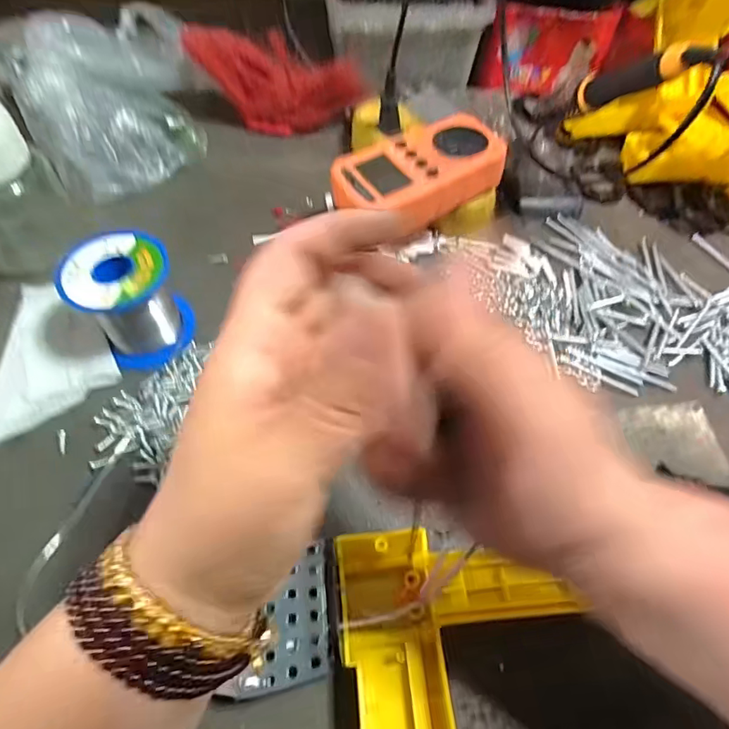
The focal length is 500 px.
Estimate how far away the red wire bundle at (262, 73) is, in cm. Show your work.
Endpoints: (192, 61), (361, 74)
Actual span ~ 16.2 cm
Span in the image = sqrt((361 - 192)**2 + (74 - 61)**2) = 169 px
Distance = focal length * actual span / span in the image = 500 * 16.2 / 169 = 47.9 cm
